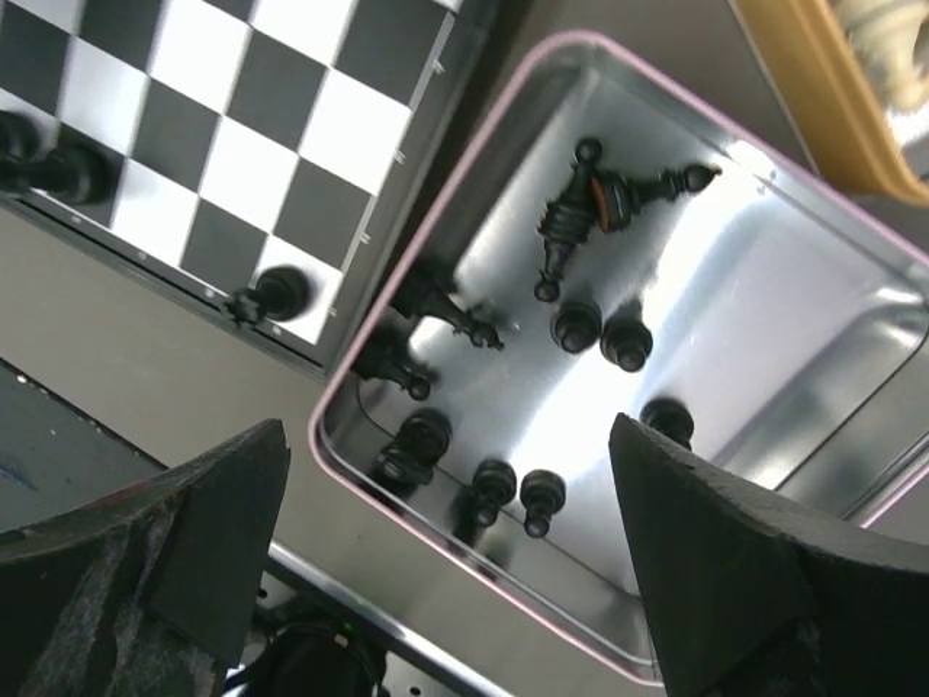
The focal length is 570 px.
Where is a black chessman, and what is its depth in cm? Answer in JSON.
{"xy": [282, 294], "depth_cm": 23.5}
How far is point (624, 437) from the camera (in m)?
0.138
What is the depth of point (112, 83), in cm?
23.5
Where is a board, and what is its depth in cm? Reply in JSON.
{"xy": [250, 122], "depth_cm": 22.9}
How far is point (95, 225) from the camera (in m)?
0.257
